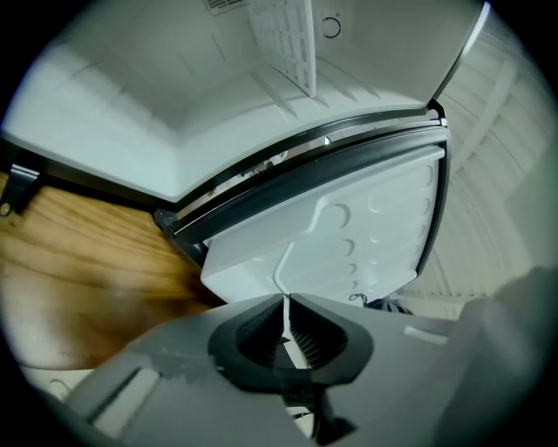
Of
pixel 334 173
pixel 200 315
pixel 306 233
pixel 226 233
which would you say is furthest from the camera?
pixel 226 233

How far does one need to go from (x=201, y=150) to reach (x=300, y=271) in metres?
0.23

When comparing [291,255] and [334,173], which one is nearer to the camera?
[334,173]

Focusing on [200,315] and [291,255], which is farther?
[291,255]

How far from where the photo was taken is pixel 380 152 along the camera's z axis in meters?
0.11

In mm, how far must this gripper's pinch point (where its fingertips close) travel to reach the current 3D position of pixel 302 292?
155

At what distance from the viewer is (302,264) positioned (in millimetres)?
202

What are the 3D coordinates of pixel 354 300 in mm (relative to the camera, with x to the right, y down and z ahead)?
(182, 191, 293)

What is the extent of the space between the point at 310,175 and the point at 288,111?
0.08 m

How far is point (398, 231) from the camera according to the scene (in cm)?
19.3

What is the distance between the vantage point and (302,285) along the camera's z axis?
0.762 feet

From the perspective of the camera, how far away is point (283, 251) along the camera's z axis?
0.18 metres

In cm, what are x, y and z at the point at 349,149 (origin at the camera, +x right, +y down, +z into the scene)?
(6.5, -7.8, 11.3)

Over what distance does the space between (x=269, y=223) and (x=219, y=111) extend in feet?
0.59

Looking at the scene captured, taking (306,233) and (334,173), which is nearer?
(306,233)

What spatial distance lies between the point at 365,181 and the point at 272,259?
0.508 ft

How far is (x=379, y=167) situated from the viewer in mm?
119

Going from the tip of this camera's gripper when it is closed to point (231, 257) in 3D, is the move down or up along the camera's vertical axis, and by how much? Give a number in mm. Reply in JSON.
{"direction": "up", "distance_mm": 25}

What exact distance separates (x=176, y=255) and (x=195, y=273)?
1.69 inches

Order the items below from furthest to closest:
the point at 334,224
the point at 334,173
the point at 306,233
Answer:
1. the point at 334,224
2. the point at 334,173
3. the point at 306,233

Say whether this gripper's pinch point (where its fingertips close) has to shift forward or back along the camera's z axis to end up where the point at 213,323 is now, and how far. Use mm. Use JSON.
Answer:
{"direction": "back", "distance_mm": 54}

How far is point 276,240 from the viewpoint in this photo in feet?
0.35

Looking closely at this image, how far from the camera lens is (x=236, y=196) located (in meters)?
0.13

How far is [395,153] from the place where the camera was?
0.11m

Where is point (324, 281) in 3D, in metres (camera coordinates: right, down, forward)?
(0.076, 0.103, 0.233)

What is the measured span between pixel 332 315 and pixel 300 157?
13.2cm

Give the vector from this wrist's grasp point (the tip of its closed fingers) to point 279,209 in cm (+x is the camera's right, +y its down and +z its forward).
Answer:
(-1.3, -7.2, 2.7)
